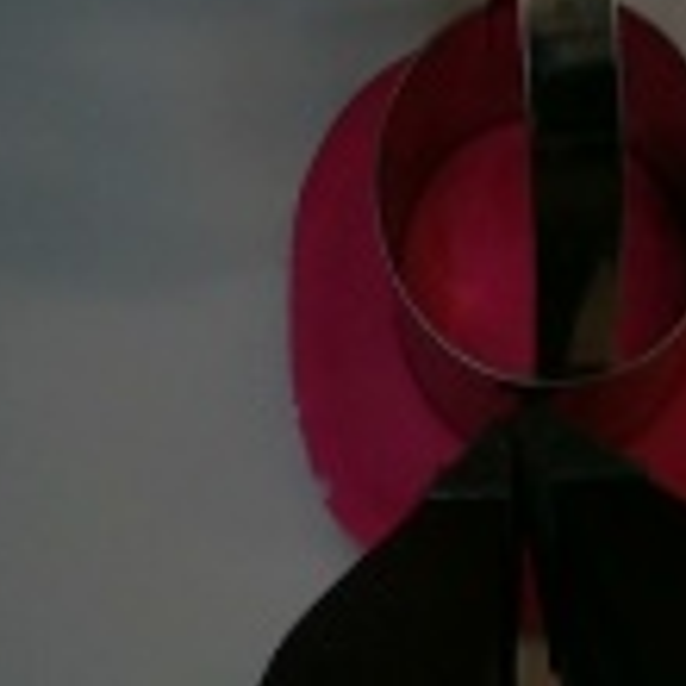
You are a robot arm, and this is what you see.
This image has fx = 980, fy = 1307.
1. Tell which is farther away: point (545,389) or point (277,433).
A. point (277,433) B. point (545,389)
A
2. What's the 3D distance point (277,433) to point (9,389)?
A. 0.049 metres B. 0.034 metres
A
3. Estimate how far from the lens point (71,283) is.
A. 0.334 metres B. 0.108 metres C. 0.062 metres D. 0.190 metres
D
